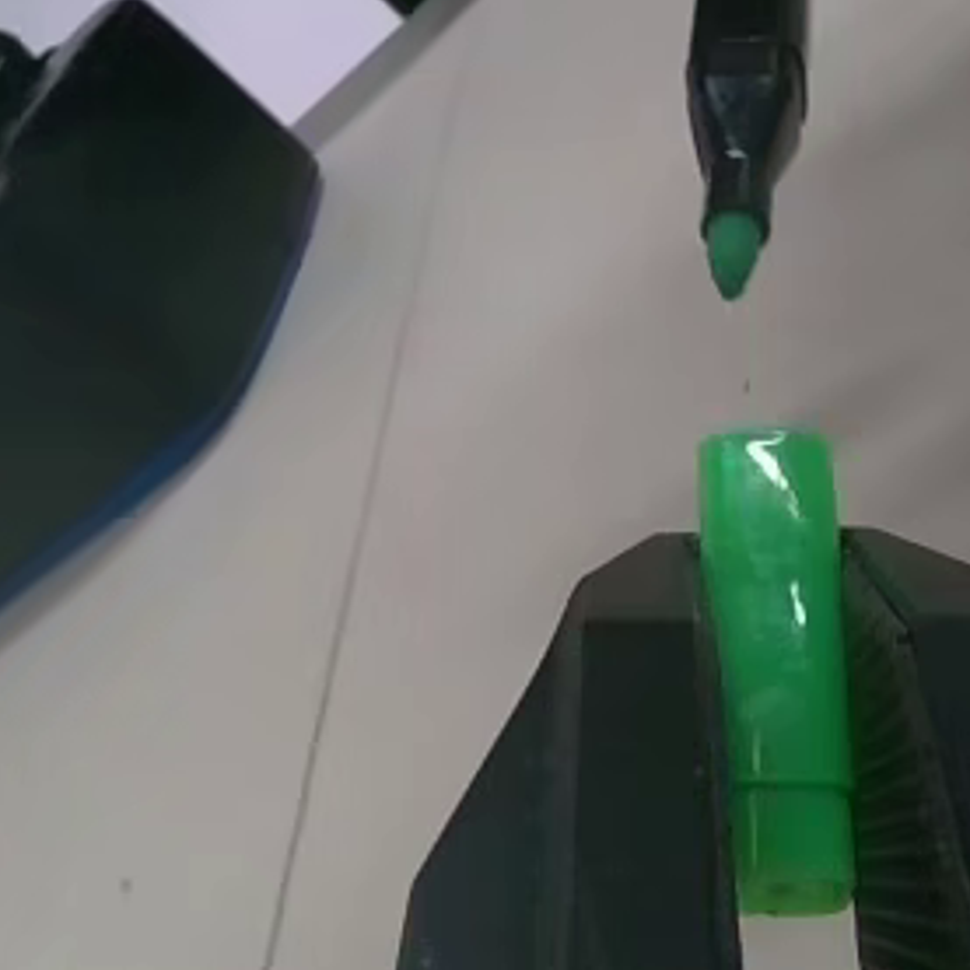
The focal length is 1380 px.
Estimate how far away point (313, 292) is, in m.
0.537
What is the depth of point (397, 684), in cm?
30.3
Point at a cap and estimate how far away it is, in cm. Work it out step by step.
Pixel: (772, 653)
Edges: (762, 430), (793, 916)
Size in the image = √((793 − 762)² + (916 − 430)²) = 487 px
Actual size ≈ 3.3 cm
Depth = focal length × actual size / size in the image = 1380 × 3.3 / 487 = 9.4 cm
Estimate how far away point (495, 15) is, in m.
0.587
